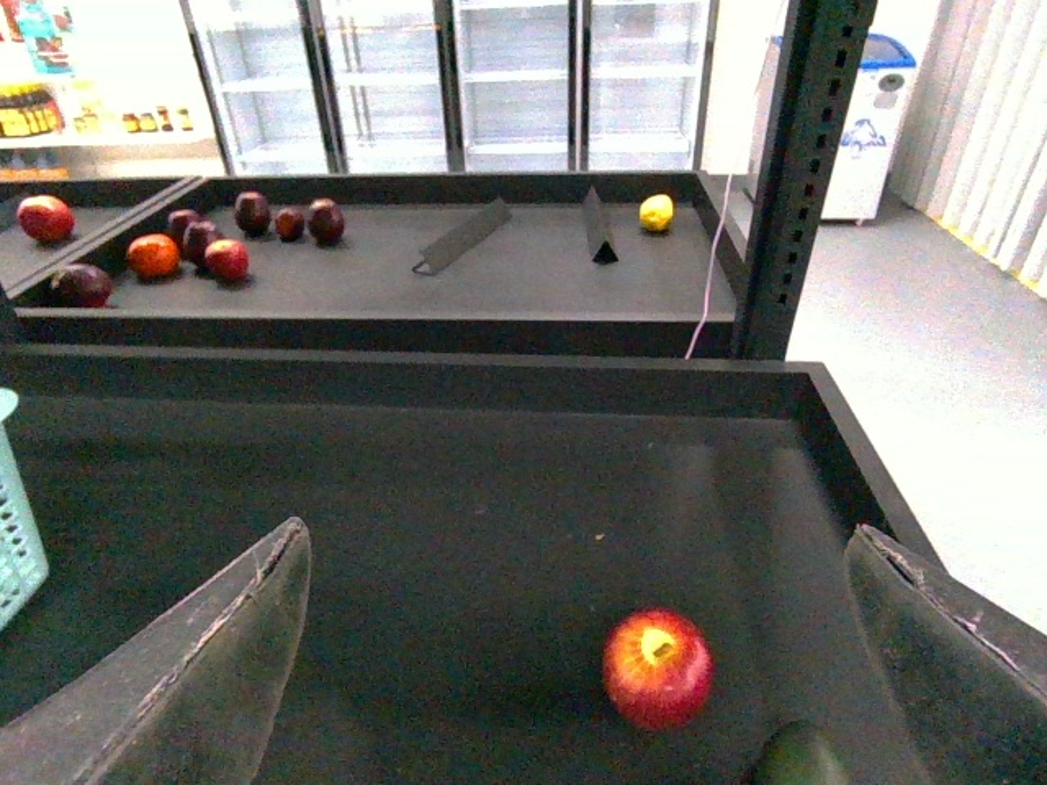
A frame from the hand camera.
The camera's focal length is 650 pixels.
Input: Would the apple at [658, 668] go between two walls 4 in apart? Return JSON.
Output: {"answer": true}
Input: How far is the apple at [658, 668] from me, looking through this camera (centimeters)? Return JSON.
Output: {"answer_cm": 45.7}
